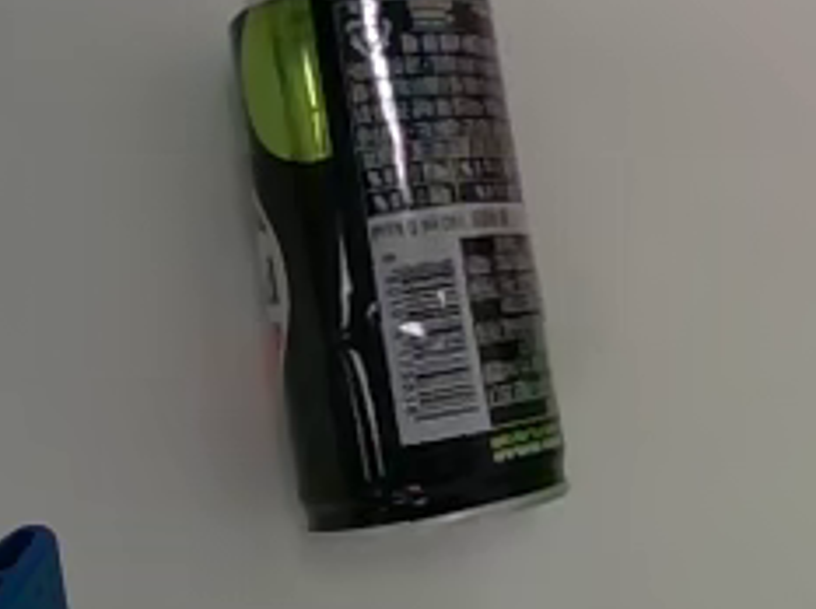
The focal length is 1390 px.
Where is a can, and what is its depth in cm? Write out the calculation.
Position in the image: (400, 281)
Edge pixels: (263, 265), (526, 220)
Apparent size = √((526 - 263)² + (265 - 220)²) = 267 px
Real size ≈ 5.0 cm
Distance from the camera = focal length · real size / apparent size = 1390 · 5.0 / 267 = 26.0 cm
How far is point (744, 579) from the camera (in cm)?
32.6
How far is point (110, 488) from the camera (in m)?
0.264
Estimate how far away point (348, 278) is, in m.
0.249
